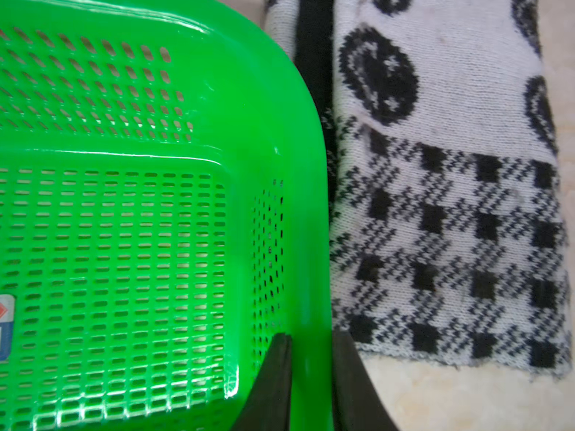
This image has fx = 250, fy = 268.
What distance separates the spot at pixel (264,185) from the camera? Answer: roughly 5.3 in
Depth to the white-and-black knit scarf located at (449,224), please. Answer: roughly 6.8 in
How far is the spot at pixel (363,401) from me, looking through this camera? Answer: roughly 2.4 in
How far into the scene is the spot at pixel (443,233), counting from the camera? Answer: roughly 6.8 in
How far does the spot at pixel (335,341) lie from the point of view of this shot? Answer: roughly 3.4 in
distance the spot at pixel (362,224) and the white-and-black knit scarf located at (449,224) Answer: roughly 2.8 in
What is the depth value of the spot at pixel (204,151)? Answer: roughly 6.9 in
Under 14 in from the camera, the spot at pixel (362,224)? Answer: yes
